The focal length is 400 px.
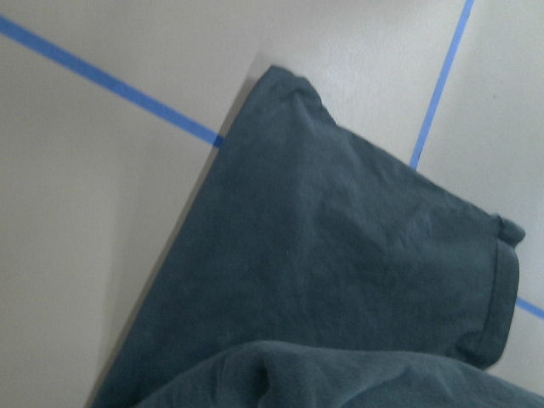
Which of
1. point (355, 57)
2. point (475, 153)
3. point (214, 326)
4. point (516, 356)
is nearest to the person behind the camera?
point (214, 326)

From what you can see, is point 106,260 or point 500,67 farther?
point 500,67

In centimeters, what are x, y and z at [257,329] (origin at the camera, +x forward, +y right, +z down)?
(31.1, -1.2, 9.7)

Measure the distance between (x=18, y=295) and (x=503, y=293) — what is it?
446 mm

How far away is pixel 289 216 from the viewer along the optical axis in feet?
1.064

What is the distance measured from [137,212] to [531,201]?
0.437m

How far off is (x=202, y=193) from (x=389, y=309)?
0.208 m

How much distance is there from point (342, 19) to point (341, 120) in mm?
88

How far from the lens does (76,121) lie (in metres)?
0.265

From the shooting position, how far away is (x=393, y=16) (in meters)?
0.372

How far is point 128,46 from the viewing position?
10.91 inches

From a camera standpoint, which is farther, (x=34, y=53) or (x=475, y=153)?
(x=475, y=153)

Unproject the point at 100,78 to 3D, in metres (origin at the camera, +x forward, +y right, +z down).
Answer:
(0.270, -0.117, -0.087)

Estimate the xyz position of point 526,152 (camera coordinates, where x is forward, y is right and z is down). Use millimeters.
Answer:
(456, 294, -62)

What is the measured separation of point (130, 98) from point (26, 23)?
0.075 meters

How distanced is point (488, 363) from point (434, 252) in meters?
0.141

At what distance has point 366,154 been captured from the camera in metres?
0.354

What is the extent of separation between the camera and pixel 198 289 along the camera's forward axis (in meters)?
0.294

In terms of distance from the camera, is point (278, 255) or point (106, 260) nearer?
point (106, 260)

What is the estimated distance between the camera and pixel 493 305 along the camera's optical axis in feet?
1.369

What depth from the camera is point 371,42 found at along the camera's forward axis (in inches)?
14.26

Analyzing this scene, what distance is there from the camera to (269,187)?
31.4 centimetres

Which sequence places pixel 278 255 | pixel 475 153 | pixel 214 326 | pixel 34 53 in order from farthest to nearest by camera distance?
pixel 475 153 > pixel 278 255 > pixel 214 326 > pixel 34 53
